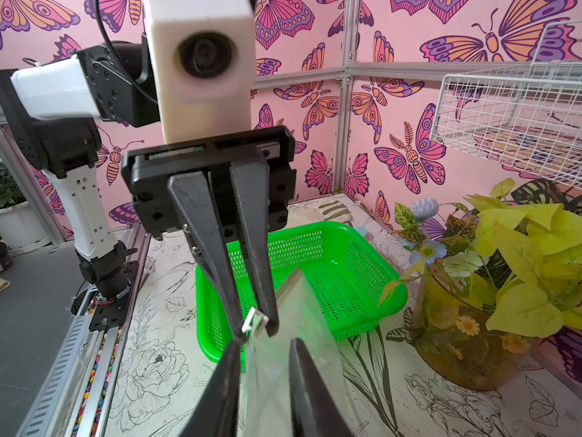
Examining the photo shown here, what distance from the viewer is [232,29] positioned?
0.086 m

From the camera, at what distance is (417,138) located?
65.4 centimetres

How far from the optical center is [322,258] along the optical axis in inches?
25.80

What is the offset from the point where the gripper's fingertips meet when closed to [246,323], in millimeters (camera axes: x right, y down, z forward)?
(-10, -6, 13)

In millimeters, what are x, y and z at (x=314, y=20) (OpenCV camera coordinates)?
(66, -557, 746)

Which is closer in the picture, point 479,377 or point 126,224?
point 479,377

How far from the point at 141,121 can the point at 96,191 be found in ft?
1.108

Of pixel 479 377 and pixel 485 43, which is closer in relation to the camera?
pixel 479 377

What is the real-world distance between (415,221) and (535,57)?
0.870 feet

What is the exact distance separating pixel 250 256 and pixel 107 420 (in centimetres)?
47.2

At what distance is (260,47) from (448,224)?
0.668m

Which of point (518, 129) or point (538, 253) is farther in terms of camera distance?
point (518, 129)

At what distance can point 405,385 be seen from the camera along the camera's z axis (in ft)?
1.403

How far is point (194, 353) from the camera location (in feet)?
1.514

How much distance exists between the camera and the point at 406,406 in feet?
1.324

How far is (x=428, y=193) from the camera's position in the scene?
2.138 feet

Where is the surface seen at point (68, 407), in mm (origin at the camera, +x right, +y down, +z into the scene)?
(-380, 301, 381)

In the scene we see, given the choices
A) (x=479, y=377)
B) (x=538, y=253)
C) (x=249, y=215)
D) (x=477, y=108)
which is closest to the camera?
(x=249, y=215)

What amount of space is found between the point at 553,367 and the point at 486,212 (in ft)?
1.044

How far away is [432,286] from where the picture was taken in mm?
412

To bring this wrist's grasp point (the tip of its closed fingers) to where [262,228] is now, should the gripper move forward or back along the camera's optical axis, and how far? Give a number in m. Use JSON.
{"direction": "forward", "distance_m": 0.031}

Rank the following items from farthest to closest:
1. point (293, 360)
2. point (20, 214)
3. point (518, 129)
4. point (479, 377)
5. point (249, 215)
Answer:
point (20, 214)
point (518, 129)
point (479, 377)
point (249, 215)
point (293, 360)

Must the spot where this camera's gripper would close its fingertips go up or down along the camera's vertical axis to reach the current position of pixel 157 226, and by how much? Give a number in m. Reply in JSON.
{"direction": "up", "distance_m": 0.044}

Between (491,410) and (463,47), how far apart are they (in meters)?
0.581

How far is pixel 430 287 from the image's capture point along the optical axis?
415 millimetres

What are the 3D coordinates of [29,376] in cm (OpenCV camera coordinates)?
(-49.8, 28.0, 41.5)

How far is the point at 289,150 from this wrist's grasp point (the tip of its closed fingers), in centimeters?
11.3
